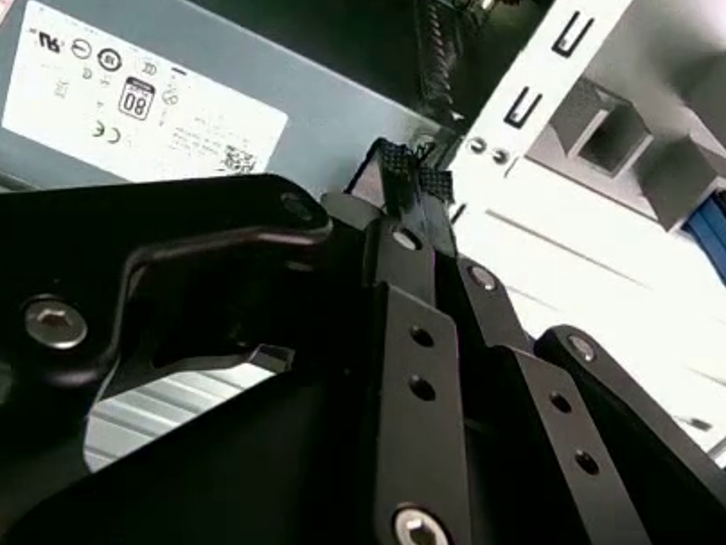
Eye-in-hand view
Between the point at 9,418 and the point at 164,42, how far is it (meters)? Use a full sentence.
A string stretched from the point at 164,42 to the point at 9,418 would measure 0.149 m.
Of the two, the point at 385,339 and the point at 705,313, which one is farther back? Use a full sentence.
Checking the point at 385,339 against the point at 705,313, the farther from the camera turns out to be the point at 705,313.
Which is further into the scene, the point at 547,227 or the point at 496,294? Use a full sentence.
Checking the point at 547,227 against the point at 496,294, the farther from the camera turns out to be the point at 547,227.
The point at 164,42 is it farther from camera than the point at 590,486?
Yes
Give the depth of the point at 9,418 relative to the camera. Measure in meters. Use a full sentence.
The point at 9,418 lies at roughly 0.068 m from the camera.
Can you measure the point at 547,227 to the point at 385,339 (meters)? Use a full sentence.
The point at 385,339 lies at a distance from the point at 547,227 of about 0.338 m.
